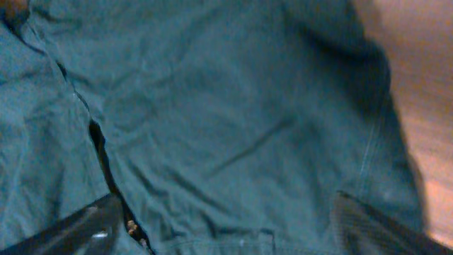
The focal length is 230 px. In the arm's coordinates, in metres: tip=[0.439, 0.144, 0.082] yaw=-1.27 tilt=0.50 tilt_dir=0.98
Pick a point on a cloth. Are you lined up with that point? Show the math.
Cloth: at (230, 89)
Where the gripper would land: (262, 165)
Gap right in the image ≈ -0.026 m
Gap up in the image ≈ 0.060 m
Image right, in the arm's axes = (cos(yaw), sin(yaw)) = (cos(-1.27), sin(-1.27)) = (0.296, -0.955)
Image up, in the arm's axes = (-sin(yaw), cos(yaw)) = (0.955, 0.296)
Move = gap right * image right + gap up * image up = -0.026 * (0.296, -0.955) + 0.060 * (0.955, 0.296) = (0.050, 0.043) m
New position = tip + move = (0.439, 0.144) + (0.050, 0.043) = (0.489, 0.187) m
Distance to move = sqrt(0.050^2 + 0.043^2) = 0.066 m
Lined up (within 0.02 m)? 0.066 >= 0.02, so no
